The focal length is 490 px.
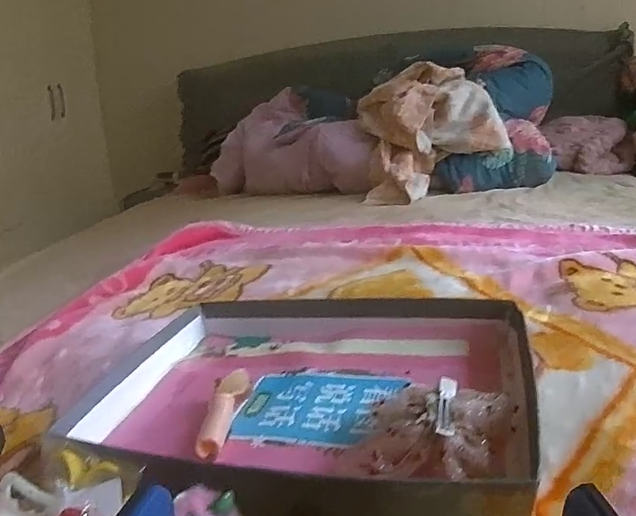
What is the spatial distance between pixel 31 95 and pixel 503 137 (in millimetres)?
2503

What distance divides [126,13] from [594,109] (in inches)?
104.02

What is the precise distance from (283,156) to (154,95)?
1.608m

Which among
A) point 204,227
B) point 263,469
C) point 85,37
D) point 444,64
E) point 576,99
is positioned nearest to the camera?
point 263,469

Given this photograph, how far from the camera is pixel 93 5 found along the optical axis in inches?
105.24

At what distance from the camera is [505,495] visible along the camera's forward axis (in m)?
0.184

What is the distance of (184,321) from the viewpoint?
1.485 feet

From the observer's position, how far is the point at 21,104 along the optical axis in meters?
2.285

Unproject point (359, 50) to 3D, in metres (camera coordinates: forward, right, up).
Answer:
(2.101, 0.169, 0.970)

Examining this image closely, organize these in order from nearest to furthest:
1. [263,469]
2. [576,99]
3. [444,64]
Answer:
[263,469] < [444,64] < [576,99]

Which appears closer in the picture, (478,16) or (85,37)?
(478,16)

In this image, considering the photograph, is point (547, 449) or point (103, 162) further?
point (103, 162)

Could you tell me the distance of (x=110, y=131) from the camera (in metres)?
2.873

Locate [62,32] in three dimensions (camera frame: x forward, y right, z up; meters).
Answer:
(2.487, -1.586, 1.467)

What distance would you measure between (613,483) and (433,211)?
84.3 cm

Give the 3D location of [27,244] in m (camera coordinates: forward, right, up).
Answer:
(2.352, -1.605, 0.147)

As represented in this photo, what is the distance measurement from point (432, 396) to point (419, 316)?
149 mm

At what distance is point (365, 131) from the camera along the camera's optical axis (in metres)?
1.351

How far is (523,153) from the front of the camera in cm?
117.6

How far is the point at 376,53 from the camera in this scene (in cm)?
205.8

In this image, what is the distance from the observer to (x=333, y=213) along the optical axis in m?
1.131

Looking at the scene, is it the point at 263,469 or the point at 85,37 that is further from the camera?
the point at 85,37

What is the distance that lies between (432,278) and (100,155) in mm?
2865
